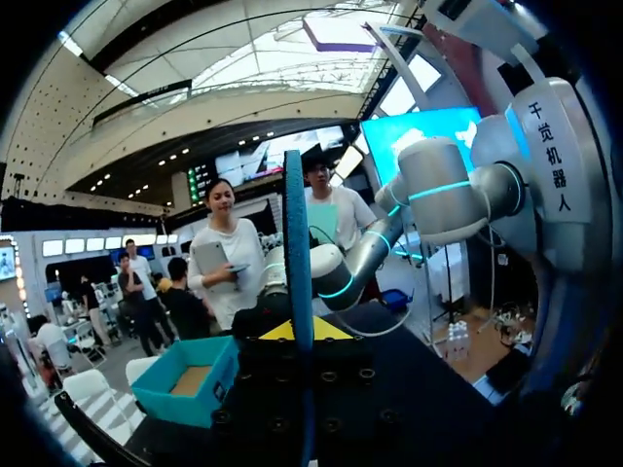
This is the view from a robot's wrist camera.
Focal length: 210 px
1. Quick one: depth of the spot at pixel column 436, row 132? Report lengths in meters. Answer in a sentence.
The range from the camera to the spot at pixel column 436, row 132 is 1.10 m.
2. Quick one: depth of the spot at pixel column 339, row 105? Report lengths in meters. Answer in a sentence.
The range from the camera to the spot at pixel column 339, row 105 is 5.13 m.
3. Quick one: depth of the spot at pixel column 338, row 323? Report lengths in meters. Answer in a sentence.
The range from the camera to the spot at pixel column 338, row 323 is 0.89 m.
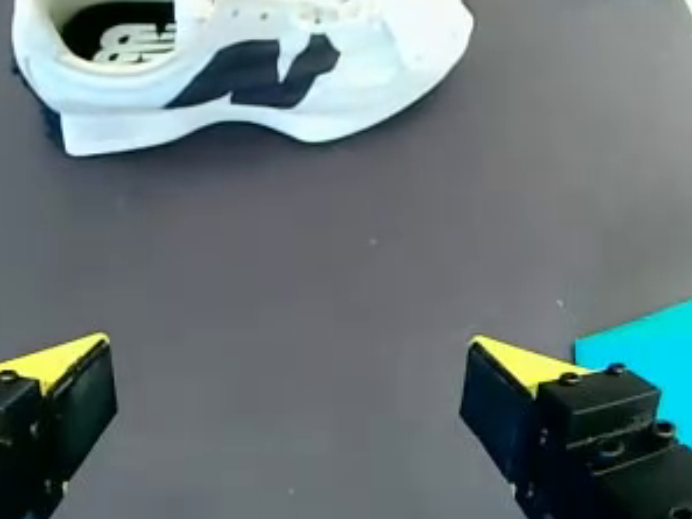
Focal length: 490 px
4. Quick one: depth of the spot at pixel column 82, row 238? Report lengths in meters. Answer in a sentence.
The range from the camera to the spot at pixel column 82, row 238 is 0.27 m.
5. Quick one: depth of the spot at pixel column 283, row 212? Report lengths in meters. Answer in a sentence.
The range from the camera to the spot at pixel column 283, row 212 is 0.30 m.
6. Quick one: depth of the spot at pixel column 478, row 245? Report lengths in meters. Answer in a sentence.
The range from the camera to the spot at pixel column 478, row 245 is 0.33 m.
